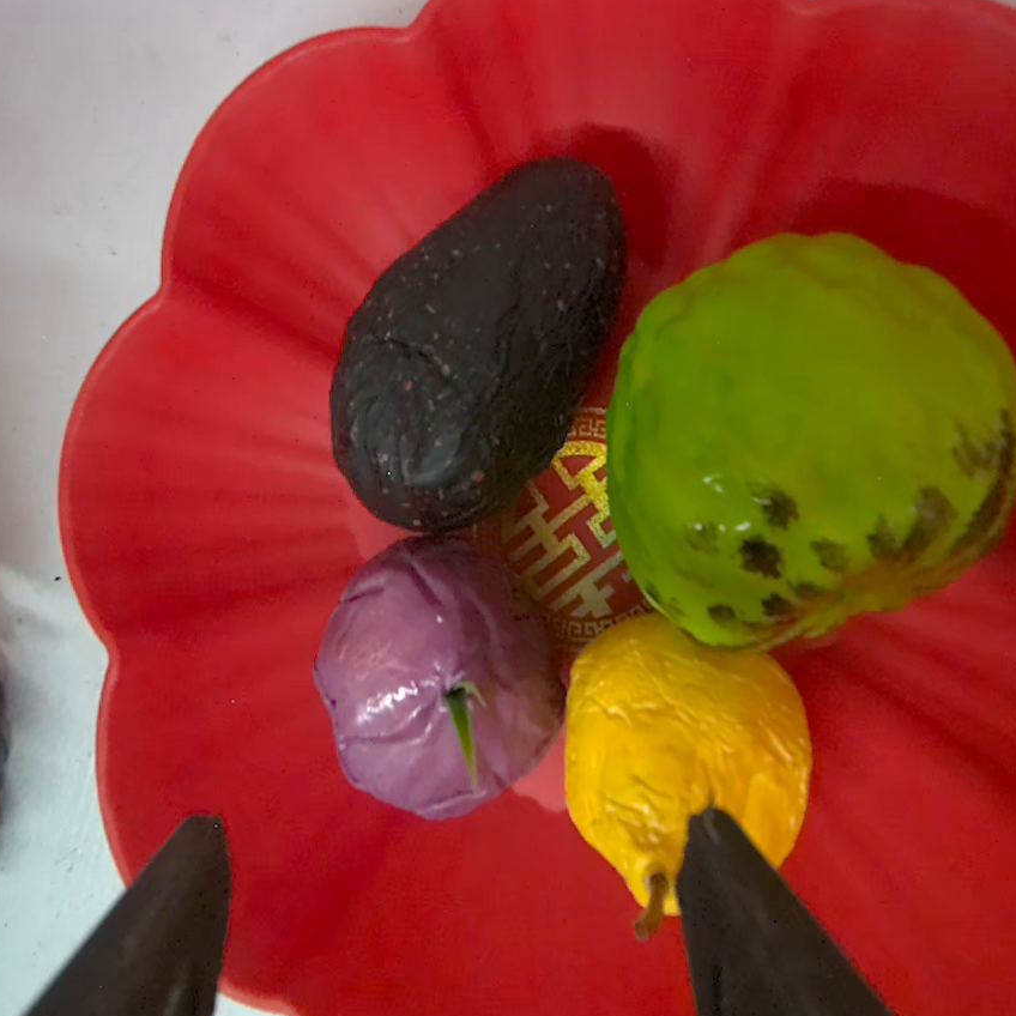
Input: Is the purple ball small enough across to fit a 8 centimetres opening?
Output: yes
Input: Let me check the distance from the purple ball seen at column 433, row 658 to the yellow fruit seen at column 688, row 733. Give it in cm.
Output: The 3D distance between the purple ball seen at column 433, row 658 and the yellow fruit seen at column 688, row 733 comes to 5.3 centimetres.
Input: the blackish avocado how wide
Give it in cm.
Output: To grasp the blackish avocado, the gripper must open about 5.4 centimetres.
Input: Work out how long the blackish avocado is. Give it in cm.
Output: The span of the blackish avocado along its longest direction is 8.7 centimetres.
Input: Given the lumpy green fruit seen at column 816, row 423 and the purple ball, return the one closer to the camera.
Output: In the comparison between the lumpy green fruit seen at column 816, row 423 and the purple ball, the closer to the camera is the lumpy green fruit.
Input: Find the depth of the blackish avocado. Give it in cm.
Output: From the viewpoint of this photo, the blackish avocado is 17.2 centimetres away.
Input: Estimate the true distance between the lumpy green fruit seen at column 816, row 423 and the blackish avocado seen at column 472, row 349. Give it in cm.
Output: In the real scene, the lumpy green fruit seen at column 816, row 423 and the blackish avocado seen at column 472, row 349 are separated by 7.1 centimetres, point to point.
